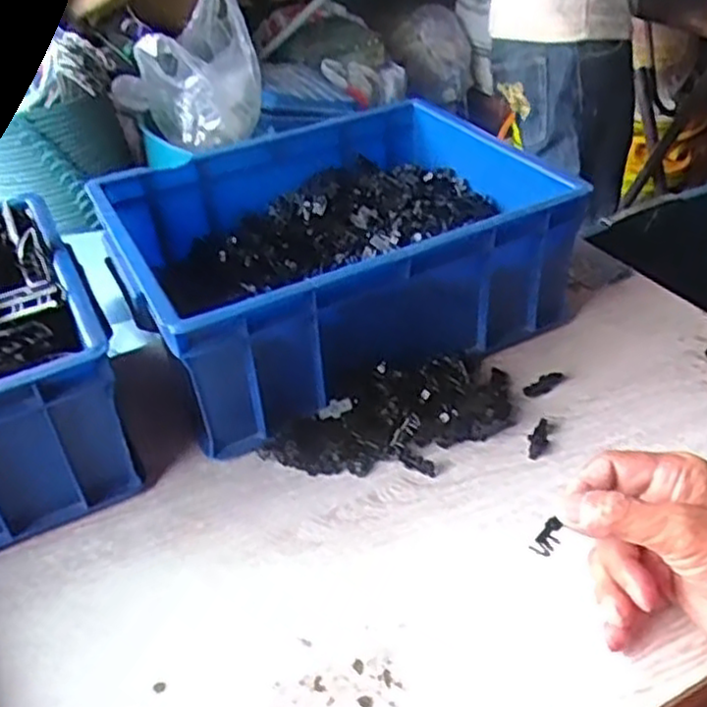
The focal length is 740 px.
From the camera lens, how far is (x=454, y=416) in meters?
0.531

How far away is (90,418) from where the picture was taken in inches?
18.38

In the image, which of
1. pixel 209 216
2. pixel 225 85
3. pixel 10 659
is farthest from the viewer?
pixel 225 85

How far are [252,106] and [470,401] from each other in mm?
1378

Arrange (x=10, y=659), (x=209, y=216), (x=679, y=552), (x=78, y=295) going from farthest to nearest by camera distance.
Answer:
(x=209, y=216), (x=78, y=295), (x=10, y=659), (x=679, y=552)

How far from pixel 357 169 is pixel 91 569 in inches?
17.38

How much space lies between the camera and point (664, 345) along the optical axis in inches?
23.90

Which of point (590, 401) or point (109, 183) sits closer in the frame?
point (590, 401)

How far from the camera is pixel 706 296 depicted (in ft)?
3.349

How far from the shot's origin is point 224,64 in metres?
1.660

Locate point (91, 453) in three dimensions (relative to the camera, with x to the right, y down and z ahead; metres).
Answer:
(-0.171, 0.065, 0.483)

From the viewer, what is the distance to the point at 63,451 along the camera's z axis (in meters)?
0.468

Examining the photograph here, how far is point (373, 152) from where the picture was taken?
755 mm

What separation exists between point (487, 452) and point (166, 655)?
25.1 cm

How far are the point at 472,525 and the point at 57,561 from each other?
0.268 metres

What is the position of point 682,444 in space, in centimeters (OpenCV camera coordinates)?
(23.2, 6.4, 51.9)

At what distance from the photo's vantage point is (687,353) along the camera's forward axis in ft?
1.951

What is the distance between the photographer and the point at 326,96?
2.273 meters

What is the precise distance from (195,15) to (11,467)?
141.5 centimetres

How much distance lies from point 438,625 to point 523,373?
0.232m

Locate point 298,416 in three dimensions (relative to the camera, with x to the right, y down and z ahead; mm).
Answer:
(-41, 47, 544)

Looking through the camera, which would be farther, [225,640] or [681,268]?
[681,268]
